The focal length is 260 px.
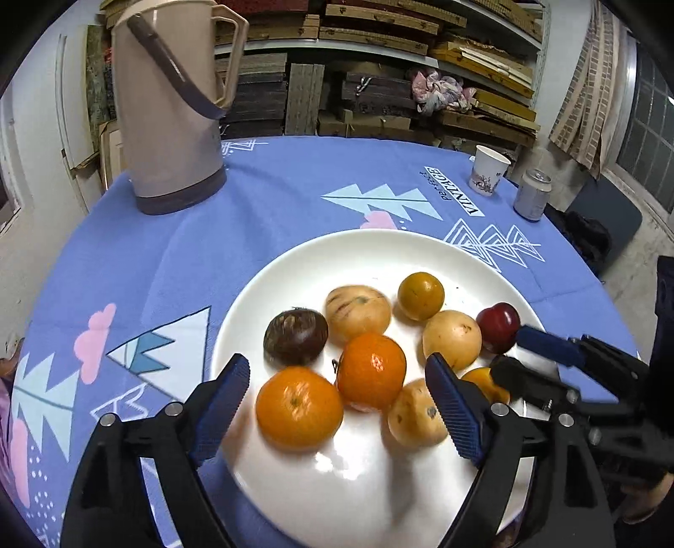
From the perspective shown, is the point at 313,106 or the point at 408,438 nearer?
the point at 408,438

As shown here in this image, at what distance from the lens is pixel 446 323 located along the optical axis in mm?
164

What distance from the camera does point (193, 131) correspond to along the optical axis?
24.8 centimetres

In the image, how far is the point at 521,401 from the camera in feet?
0.508

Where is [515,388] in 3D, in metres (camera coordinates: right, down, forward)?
(0.094, 0.054, 0.106)

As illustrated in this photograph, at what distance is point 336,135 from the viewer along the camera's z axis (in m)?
1.170

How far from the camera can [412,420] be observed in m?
0.126

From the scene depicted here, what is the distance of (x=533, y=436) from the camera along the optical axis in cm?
5.3

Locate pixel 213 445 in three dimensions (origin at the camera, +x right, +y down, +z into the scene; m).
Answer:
(-0.043, 0.054, 0.069)

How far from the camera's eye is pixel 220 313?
0.202 meters

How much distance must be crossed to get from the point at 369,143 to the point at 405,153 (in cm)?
8.5

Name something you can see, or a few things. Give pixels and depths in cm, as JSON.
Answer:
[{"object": "can", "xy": [533, 194], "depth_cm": 34.8}, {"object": "dark round fruit", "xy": [296, 337], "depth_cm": 15.9}, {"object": "white plate", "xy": [358, 485], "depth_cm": 12.2}, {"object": "tall beige thermos", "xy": [173, 106], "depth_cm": 20.2}, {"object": "paper cup", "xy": [487, 175], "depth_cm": 39.1}]

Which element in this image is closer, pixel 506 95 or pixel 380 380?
pixel 380 380

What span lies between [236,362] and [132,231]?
12.11 inches

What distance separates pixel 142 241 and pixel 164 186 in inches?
3.19

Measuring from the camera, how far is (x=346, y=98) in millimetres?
1020

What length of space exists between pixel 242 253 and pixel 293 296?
0.303 ft

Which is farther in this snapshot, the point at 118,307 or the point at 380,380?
the point at 118,307
